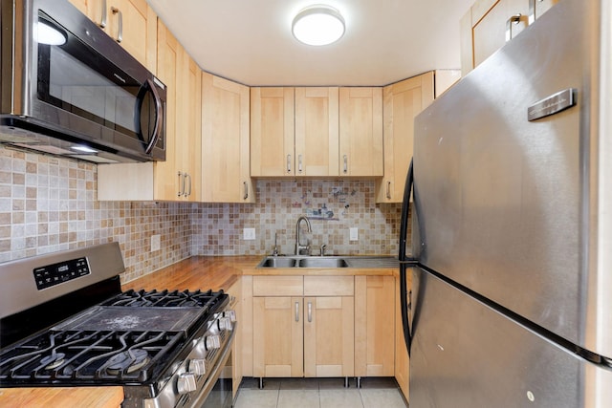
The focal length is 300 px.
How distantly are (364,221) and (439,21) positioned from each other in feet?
5.06

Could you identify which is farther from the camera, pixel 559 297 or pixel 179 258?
pixel 179 258

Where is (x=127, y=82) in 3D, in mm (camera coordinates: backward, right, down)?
(-1087, -653, -444)

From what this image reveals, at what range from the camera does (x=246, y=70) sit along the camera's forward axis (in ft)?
6.74

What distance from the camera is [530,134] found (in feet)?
1.90

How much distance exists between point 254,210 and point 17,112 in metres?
1.97

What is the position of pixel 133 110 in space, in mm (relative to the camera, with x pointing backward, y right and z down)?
(-1121, -652, -354)

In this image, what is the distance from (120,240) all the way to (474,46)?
1885mm

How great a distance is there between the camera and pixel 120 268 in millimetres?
1476

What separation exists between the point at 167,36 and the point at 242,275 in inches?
58.6

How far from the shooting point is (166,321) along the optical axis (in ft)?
3.62

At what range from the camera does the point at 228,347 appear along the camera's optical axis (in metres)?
1.35

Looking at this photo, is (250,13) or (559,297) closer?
(559,297)

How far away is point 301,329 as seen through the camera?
2.06m

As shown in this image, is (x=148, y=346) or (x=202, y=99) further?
(x=202, y=99)

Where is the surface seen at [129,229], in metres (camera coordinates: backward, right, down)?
(-1.68, -1.00, 0.15)

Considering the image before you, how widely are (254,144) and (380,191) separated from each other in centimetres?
105

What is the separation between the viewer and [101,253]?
1378mm

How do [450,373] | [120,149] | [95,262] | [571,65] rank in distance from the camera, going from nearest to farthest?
[571,65] < [450,373] < [120,149] < [95,262]

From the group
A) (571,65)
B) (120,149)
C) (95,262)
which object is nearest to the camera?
(571,65)

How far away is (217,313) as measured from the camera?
129 cm

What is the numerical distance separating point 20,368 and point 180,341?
381mm

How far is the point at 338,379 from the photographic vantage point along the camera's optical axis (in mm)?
2154
